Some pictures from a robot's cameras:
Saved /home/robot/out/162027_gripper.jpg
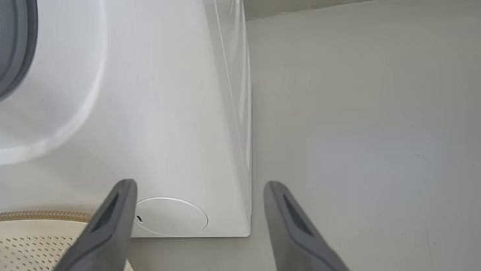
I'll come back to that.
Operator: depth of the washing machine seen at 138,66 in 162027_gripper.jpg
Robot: 258 mm
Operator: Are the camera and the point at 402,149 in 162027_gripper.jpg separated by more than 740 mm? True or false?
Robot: false
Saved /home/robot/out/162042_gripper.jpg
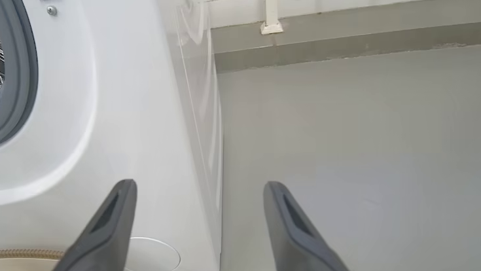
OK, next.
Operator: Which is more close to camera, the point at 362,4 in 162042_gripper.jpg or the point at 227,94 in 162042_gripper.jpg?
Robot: the point at 227,94 in 162042_gripper.jpg
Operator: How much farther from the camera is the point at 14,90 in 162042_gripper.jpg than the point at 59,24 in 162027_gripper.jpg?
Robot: 48 mm
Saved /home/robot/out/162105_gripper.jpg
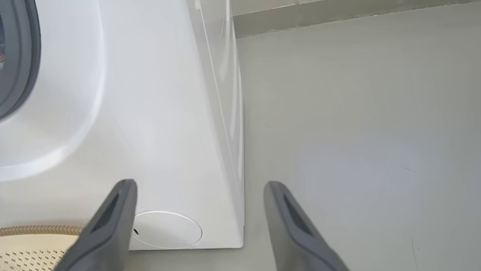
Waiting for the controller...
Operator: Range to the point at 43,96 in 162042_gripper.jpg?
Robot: 308 mm
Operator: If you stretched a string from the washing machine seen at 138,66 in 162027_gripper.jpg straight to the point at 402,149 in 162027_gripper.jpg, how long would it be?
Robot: 467 mm
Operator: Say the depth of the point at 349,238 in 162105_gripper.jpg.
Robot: 493 mm
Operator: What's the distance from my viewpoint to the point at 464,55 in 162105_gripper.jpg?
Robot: 764 mm
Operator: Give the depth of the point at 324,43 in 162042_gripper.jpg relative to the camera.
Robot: 997 mm
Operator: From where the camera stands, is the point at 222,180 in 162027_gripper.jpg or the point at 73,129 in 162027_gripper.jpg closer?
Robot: the point at 73,129 in 162027_gripper.jpg
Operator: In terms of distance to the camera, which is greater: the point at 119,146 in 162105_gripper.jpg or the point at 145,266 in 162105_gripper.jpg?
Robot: the point at 145,266 in 162105_gripper.jpg
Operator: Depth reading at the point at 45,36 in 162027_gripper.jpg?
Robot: 259 mm
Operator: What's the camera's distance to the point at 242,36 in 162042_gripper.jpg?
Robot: 1051 mm
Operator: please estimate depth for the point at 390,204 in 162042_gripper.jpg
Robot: 601 mm
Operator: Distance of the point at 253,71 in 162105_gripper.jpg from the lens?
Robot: 854 mm
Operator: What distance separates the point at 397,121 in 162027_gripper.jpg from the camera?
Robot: 606 mm
